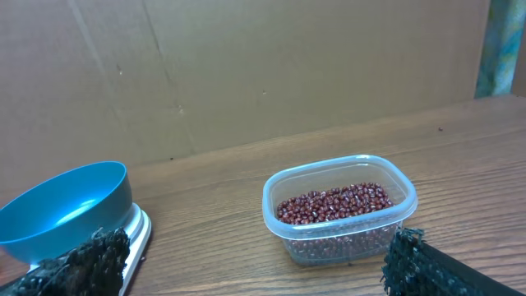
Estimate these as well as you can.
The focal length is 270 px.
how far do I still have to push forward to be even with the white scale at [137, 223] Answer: Around 22.5 centimeters to go.
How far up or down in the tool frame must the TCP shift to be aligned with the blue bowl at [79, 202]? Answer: The gripper's vertical error to the blue bowl at [79, 202], expressed in its own frame, is 18.4 centimeters down.
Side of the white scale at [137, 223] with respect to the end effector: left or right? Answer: From what I can see, left.
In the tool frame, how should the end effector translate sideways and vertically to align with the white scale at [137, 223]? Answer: Move the gripper 17.6 centimeters to the left and 18.4 centimeters down.
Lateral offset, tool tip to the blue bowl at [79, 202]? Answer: Estimate: 29.0 centimeters to the left.
